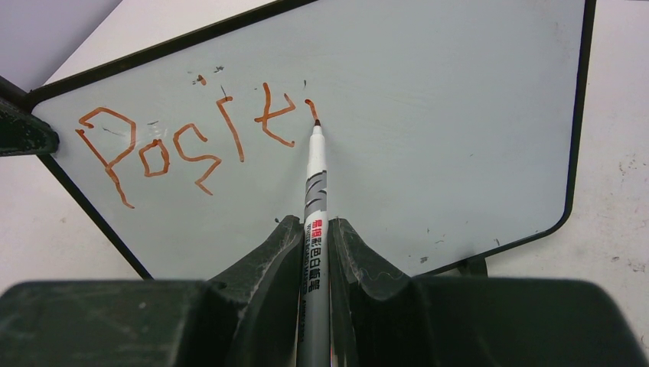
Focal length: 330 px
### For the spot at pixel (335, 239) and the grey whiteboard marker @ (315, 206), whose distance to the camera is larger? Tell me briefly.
The grey whiteboard marker @ (315, 206), by depth.

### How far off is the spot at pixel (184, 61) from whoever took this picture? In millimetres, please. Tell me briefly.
I'd say 155 millimetres.

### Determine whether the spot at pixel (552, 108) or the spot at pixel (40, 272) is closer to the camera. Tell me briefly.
The nearer one is the spot at pixel (552, 108).

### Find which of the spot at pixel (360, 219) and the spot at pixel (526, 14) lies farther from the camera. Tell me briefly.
The more distant is the spot at pixel (360, 219).

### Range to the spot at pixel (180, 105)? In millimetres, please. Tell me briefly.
Around 165 millimetres.

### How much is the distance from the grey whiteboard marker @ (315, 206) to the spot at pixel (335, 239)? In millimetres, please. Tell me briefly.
Estimated: 30 millimetres.

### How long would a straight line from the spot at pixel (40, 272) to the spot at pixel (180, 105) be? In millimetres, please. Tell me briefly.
Estimated: 323 millimetres.

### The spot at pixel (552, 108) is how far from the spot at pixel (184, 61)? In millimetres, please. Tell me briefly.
Roughly 208 millimetres in a straight line.

